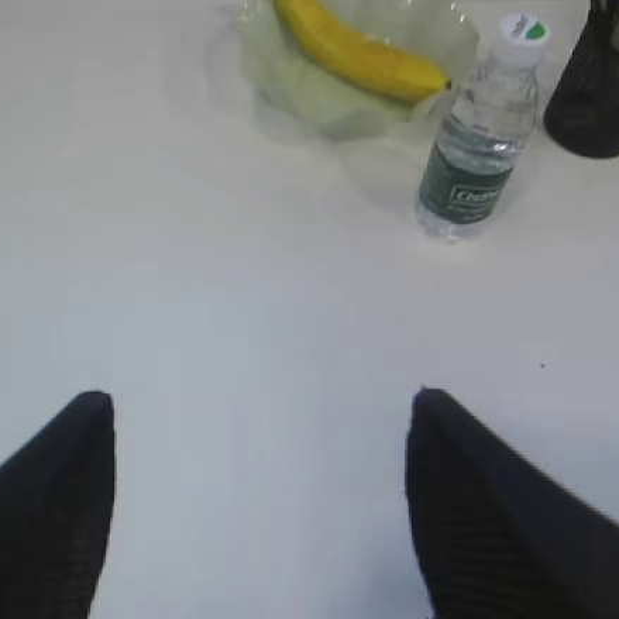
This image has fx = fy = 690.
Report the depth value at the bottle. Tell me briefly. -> The estimated depth of the bottle from the camera is 47.1 cm.
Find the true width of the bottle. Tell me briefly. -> The real-world width of the bottle is close to 5.7 cm.
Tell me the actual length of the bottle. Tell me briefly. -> The estimate for the length of the bottle is 15.5 cm.
